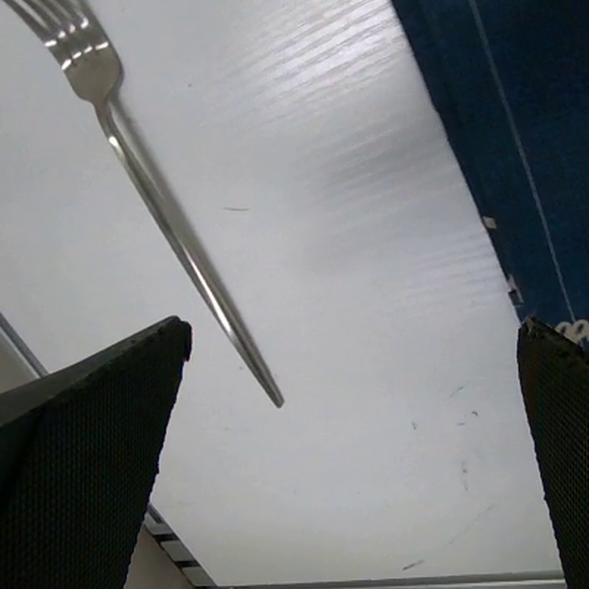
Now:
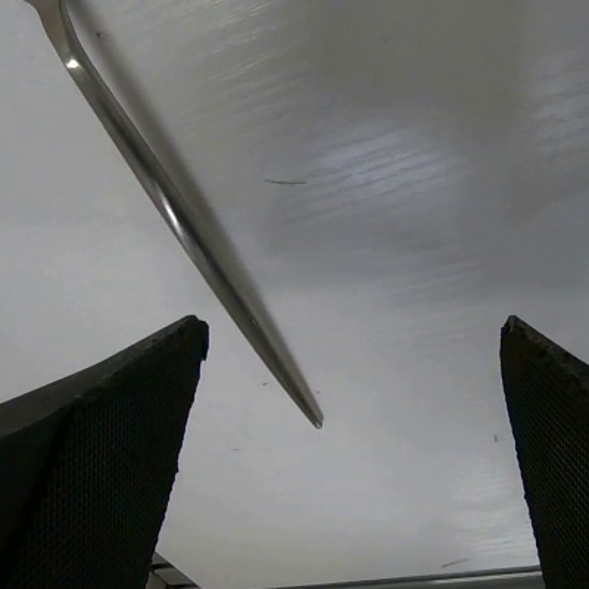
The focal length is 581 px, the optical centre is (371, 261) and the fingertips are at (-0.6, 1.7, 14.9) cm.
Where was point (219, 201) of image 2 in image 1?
[196, 221]
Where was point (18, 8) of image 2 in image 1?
[84, 104]
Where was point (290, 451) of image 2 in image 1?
[261, 431]
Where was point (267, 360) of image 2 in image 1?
[235, 344]
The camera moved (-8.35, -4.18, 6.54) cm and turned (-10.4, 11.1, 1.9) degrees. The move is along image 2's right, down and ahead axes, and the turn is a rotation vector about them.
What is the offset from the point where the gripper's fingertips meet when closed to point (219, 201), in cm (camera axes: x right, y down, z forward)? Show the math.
Match in image 1: (196, 221)
Lens distortion: small
Corrected for the turn = (196, 221) rotated by (10.4, -11.1, -1.9) degrees = (53, 113)
Shift in x = 53 - 219 = -166 px
Pixels from centre = 53 - 371 = -318 px
Depth = (focal length × move right - pixels from centre × move ahead) / shift = (581 × (-8.35) - (-318) × 6.54) / (-166) = (-4851.35 - (-2079.72)) / (-166) = -2771.63 / (-166) = 16.7 cm
Right of the camera = (x - centre x) × depth / focal length = (219 - 371) × 16.7 / 581 = -4.4 cm
Down from the camera = (y - centre y) × depth / focal length = (201 - 261) × 16.7 / 581 = -1.7 cm
Offset = (right, down, depth) - fingertips = (-4.4, -1.7, 16.7) - (-0.6, 1.7, 14.9) = (-3.8, -3.4, 1.8) cm
Between the fingers? no
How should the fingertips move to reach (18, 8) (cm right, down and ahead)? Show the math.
Match in image 1: (84, 104)
Lens distortion: small
Corrected for the turn = (84, 104) rotated by (10.4, -11.1, -1.9) degrees = (-111, -34)
Shift in x = -111 - 18 = -129 px
Pixels from centre = -111 - 371 = -482 px
Depth = (focal length × move right - pixels from centre × move ahead) / shift = (581 × (-8.35) - (-482) × 6.54) / (-129) = (-4851.35 - (-3152.28)) / (-129) = -1699.07 / (-129) = 13.2 cm
Right of the camera ≈ -8.1 cm
Down from the camera ≈ -5.9 cm
Offset = (right, down, depth) - fingertips = (-8.1, -5.9, 13.2) - (-0.6, 1.7, 14.9) = (-7.5, -7.6, -1.7) cm
Between the fingers? no
